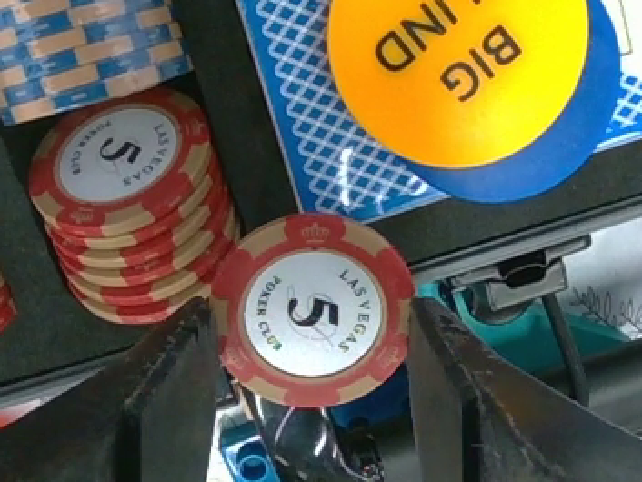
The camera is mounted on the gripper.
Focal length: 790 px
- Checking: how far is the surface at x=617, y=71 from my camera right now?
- 0.153 metres from the camera.
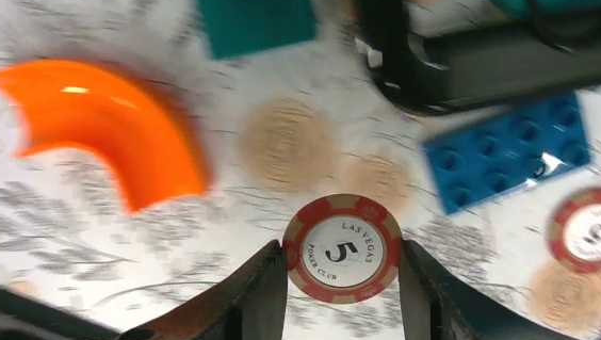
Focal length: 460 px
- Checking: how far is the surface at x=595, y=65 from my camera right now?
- 0.138 metres from the camera.
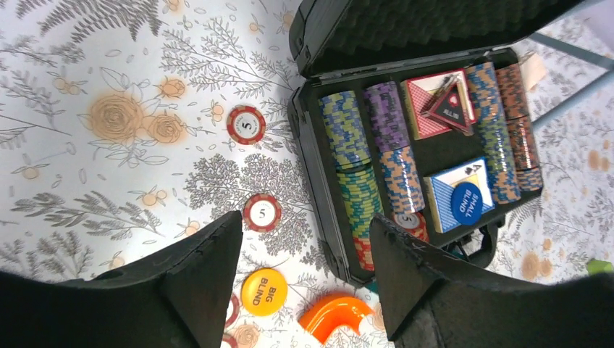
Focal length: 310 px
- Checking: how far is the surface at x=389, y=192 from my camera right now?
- 0.323 metres from the camera.
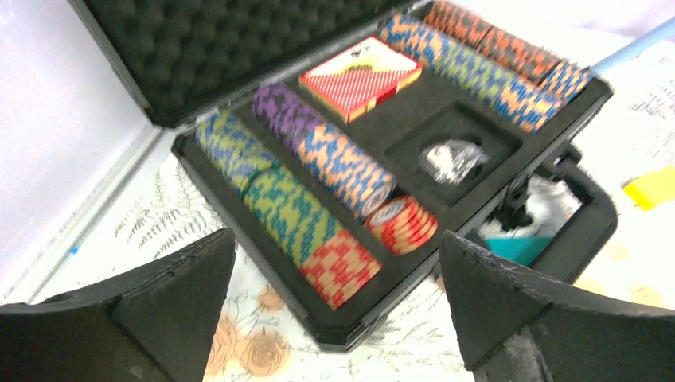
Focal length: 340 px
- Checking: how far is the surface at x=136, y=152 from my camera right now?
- 0.364 metres from the camera.
